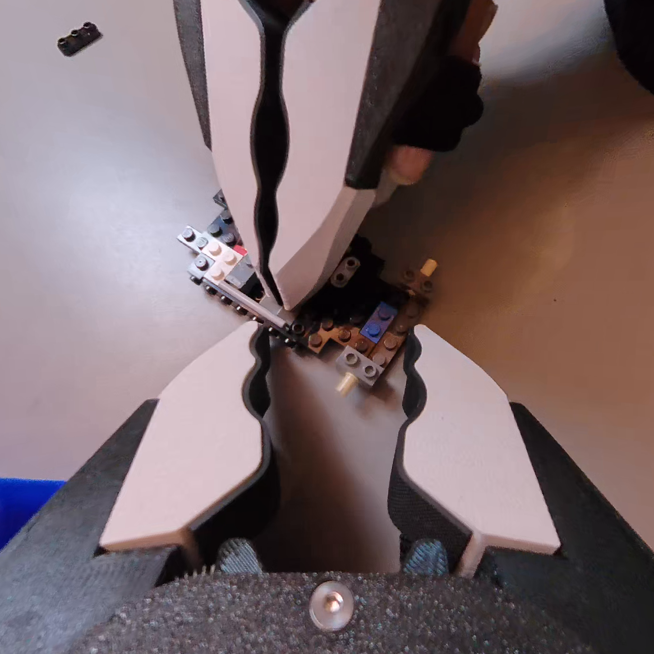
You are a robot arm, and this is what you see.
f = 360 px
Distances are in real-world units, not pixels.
Going straight from point (249,58) to point (177,287) covers nine centimetres.
Between point (234,0) and point (177,287), the one more in the foreground is point (234,0).
A string stretched from point (504,550) to point (153,144) would measure twenty-two centimetres.
The distance from the camera to point (249,58) is eleven centimetres.
The difference in camera distance, point (627,432) minus point (156,502), is six centimetres.
Relative to the camera, point (504,550) sits at a depth of six centimetres.
